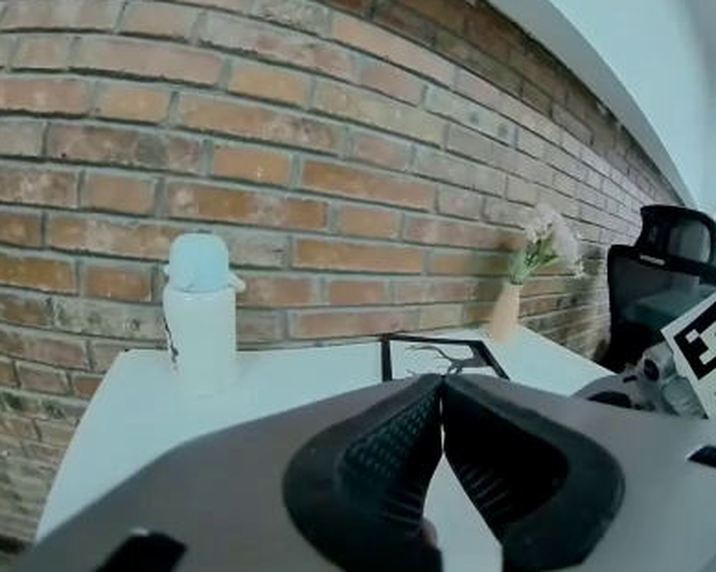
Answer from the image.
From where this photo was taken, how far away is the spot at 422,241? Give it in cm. 48.1 cm or so.
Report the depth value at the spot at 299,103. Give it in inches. I'd estimate 13.7 in.
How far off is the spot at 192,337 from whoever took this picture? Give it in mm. I'd estimate 306 mm.
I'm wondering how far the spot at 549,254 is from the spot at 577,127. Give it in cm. Best guess: 44.1 cm.
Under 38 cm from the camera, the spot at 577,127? Nope
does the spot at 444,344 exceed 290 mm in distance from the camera Yep
